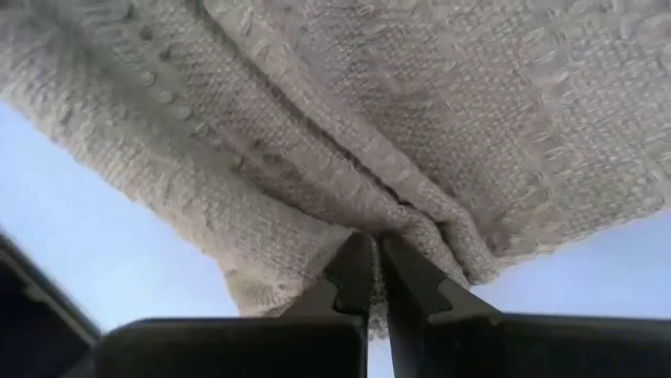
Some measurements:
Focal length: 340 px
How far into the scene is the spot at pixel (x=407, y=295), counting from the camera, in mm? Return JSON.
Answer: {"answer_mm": 73}
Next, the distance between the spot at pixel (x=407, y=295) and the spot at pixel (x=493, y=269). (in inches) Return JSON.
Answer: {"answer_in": 1.7}
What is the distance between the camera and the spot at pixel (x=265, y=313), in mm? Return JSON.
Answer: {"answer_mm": 114}
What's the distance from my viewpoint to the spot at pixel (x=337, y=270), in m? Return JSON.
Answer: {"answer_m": 0.077}
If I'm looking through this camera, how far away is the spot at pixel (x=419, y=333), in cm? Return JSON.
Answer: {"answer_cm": 6.7}
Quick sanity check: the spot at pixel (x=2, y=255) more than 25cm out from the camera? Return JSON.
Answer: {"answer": false}
